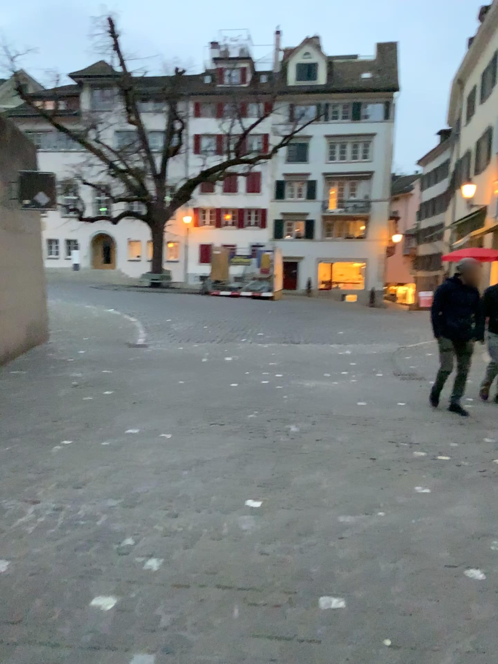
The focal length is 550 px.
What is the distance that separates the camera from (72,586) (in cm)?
234

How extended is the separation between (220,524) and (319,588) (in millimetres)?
748

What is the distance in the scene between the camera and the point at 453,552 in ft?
9.37

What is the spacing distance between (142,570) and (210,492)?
38.5 inches

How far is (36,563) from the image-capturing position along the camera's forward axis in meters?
2.50

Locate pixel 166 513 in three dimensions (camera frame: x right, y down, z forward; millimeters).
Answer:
(-464, 1068, 3098)

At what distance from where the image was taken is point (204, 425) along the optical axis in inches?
191

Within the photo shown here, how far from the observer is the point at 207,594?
7.70ft

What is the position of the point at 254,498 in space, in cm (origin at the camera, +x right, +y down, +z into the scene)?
(4, 107, 339)

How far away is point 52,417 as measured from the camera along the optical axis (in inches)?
187

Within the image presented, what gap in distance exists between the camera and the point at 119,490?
133 inches

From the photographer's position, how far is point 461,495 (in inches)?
143

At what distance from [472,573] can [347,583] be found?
2.15 feet

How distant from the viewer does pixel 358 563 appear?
2.68 meters

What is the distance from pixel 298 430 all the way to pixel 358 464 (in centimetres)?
85

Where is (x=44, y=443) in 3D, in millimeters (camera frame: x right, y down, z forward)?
(-1544, 900, 4148)
